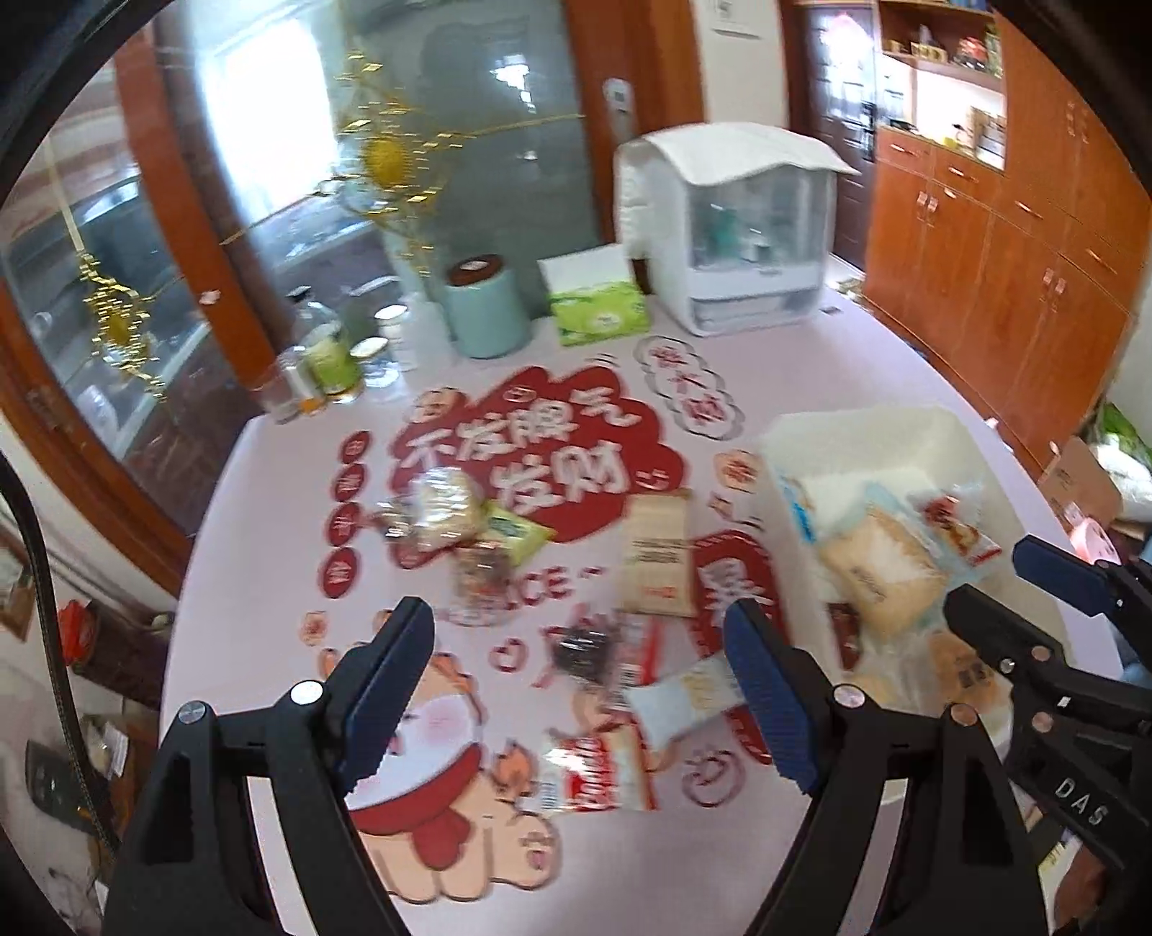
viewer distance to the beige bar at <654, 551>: 37.0 cm
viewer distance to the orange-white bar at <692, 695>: 28.4 cm
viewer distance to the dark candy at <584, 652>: 33.5 cm
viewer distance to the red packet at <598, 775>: 26.2 cm
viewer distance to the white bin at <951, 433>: 32.8 cm
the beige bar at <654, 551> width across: 5.8 cm
